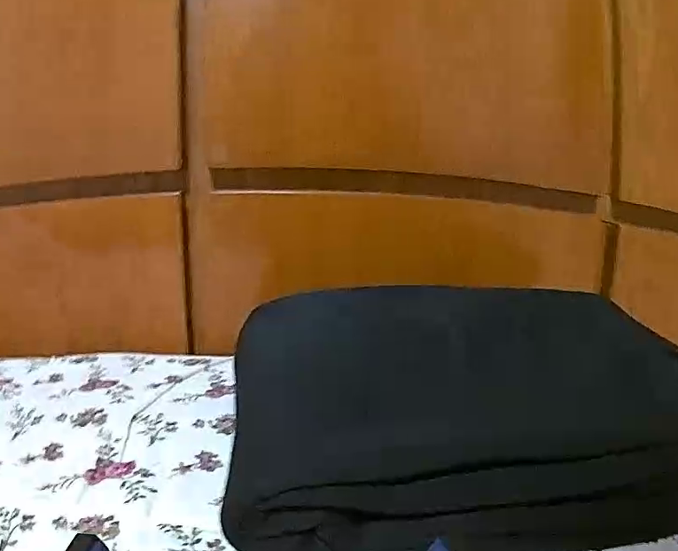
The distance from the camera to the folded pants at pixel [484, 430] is 8.7 in.
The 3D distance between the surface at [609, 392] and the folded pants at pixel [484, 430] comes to 3.7 in.
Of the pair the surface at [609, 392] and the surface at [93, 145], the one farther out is the surface at [93, 145].
